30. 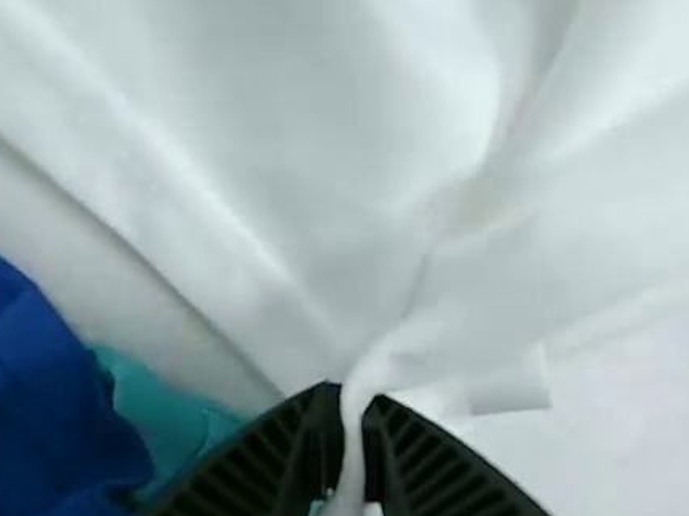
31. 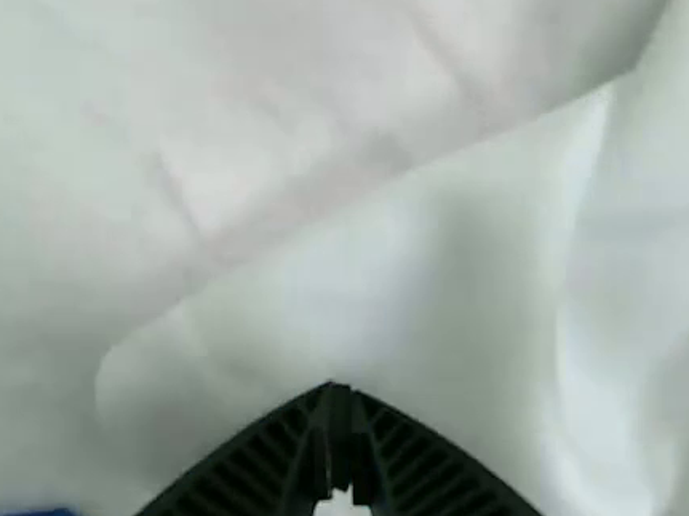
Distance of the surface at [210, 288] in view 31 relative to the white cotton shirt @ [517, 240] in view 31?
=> Approximately 52 mm.
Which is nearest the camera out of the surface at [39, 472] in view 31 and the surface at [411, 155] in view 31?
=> The surface at [411, 155] in view 31.
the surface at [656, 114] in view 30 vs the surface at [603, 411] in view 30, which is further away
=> It would be the surface at [603, 411] in view 30.
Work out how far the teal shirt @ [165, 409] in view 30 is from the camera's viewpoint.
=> The teal shirt @ [165, 409] in view 30 sits about 145 mm away.
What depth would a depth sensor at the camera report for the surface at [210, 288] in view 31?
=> 123 mm from the camera.
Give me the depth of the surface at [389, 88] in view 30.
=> Somewhere near 131 mm.
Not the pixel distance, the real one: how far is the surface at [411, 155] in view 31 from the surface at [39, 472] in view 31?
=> 92 mm or so.
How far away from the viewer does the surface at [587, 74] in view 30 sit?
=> The depth is 128 mm.
